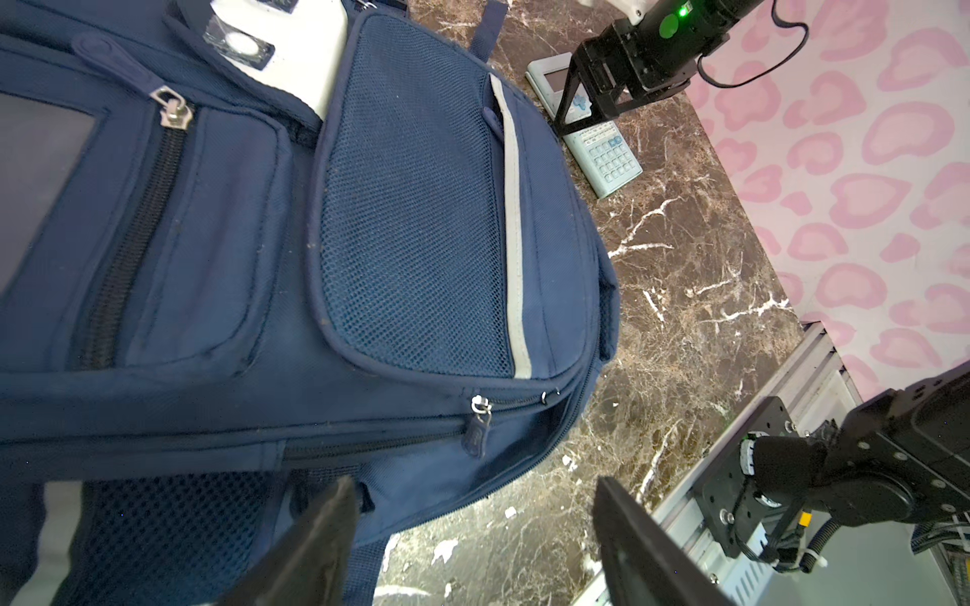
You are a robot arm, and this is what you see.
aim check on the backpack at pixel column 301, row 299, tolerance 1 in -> No.
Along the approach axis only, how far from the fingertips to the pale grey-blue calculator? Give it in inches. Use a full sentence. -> The pale grey-blue calculator lies ahead of the gripper tips, along the gripper axis, by 14.7 in.
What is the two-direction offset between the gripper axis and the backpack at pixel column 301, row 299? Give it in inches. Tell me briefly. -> Go 2.6 in left and 1.2 in up.
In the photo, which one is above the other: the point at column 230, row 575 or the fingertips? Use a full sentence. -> In the photo, the fingertips are above the point at column 230, row 575.
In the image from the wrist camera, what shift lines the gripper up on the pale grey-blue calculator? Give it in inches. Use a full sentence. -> Lining the jaws up with the pale grey-blue calculator requires a translation of 5.8 in right and 2.4 in up.
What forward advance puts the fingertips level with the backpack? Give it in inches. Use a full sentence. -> The backpack lies ahead of the gripper tips, along the gripper axis, by 2.1 in.
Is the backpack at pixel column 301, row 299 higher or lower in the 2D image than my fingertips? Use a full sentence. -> In the 2D image, the backpack at pixel column 301, row 299 appears higher than the fingertips.
